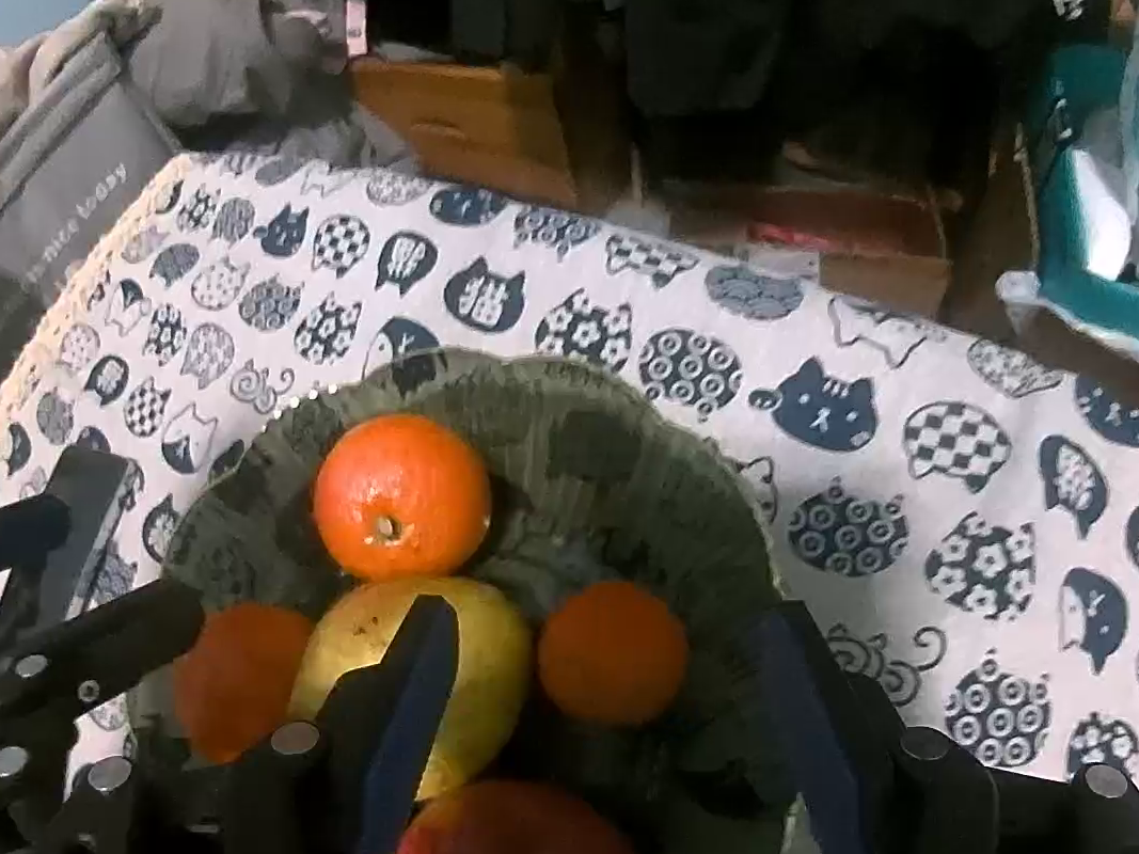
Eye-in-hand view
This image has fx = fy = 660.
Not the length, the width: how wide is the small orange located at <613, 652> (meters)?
Approximately 0.044 m.

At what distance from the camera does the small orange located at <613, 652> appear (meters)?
0.181 m or so.

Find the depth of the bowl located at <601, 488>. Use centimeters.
That's 24.7 cm.

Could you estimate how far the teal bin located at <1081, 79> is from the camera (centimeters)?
I'd say 32.3 cm.

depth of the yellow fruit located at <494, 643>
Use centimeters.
Looks like 18.4 cm.

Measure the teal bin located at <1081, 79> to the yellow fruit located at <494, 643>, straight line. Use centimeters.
51.1 cm

